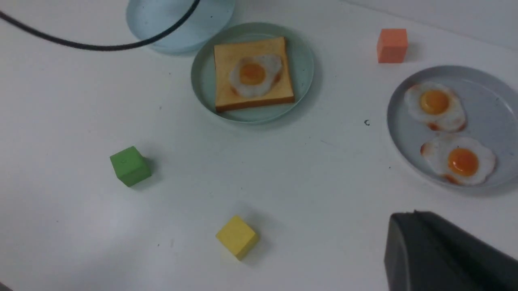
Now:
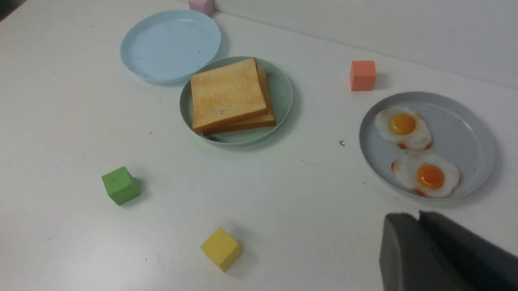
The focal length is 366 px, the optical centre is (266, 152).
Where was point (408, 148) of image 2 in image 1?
[439, 129]
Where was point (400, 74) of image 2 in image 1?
[434, 44]
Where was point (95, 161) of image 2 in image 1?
[103, 138]
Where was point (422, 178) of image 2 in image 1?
[454, 163]
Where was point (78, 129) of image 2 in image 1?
[84, 103]
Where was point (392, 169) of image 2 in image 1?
[422, 152]
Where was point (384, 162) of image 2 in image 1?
[413, 145]
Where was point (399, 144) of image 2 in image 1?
[430, 125]
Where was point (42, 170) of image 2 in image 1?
[48, 147]
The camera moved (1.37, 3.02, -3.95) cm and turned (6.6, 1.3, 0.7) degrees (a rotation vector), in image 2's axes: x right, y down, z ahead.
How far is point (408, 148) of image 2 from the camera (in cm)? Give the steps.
Same point in image 1: (439, 129)
Lens distortion: small
With the camera's turn undone = (439, 129) rotated by (-6.6, -1.3, -0.7) degrees = (429, 169)
Parallax in x = 429 - 408 = 21 px
Pixels from centre = 429 - 266 = 163 px
Depth = (focal length * move right - pixels from centre * move ahead) / parallax = (366 * 1.37 - 163 * (-3.95)) / 21 = (501.42 - (-643.85)) / 21 = 1145.27 / 21 = 54.5 cm
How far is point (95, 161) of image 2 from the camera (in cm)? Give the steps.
Same point in image 1: (103, 138)
Lens distortion: small
With the camera's turn undone = (103, 138) rotated by (-6.6, -1.3, -0.7) degrees = (93, 182)
Parallax in y = 182 - 161 = 21 px
Pixels from centre = 182 - 152 = 30 px
Depth = (focal length * move down - pixels from centre * move ahead) / parallax = (366 * 3.02 - 30 * (-3.95)) / 21 = (1105.32 - (-118.5)) / 21 = 1223.82 / 21 = 58.3 cm
